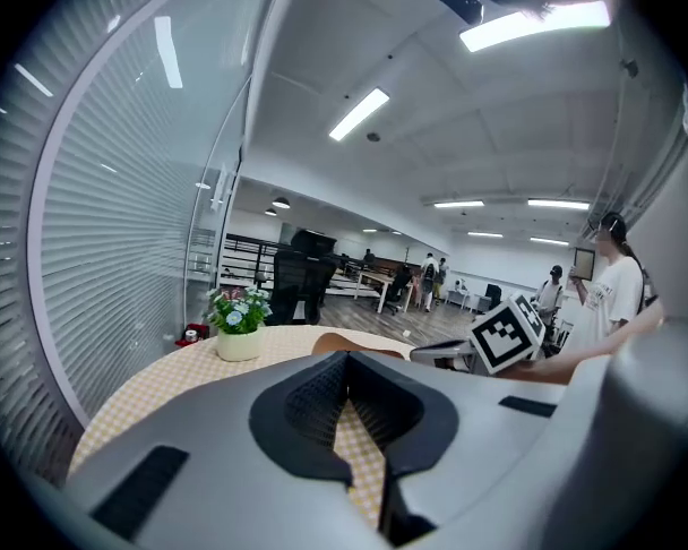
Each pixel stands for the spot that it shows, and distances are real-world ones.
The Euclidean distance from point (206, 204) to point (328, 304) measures 263 cm.
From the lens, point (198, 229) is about 109 cm away.
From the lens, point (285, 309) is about 129 cm away.
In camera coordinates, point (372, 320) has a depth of 299 cm.
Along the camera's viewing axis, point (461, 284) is 525 cm out.
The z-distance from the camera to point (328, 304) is 333 cm.
